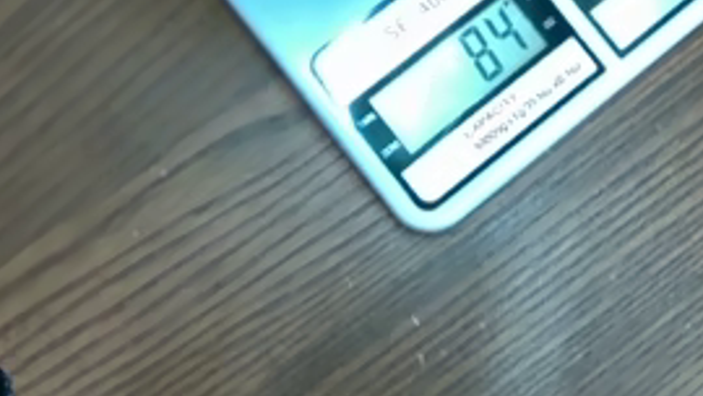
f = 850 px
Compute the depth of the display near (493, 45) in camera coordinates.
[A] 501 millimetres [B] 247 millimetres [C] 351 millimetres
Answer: [B] 247 millimetres
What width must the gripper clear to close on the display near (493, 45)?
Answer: 20 millimetres
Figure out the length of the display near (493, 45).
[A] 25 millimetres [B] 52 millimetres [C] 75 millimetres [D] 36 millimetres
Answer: [B] 52 millimetres
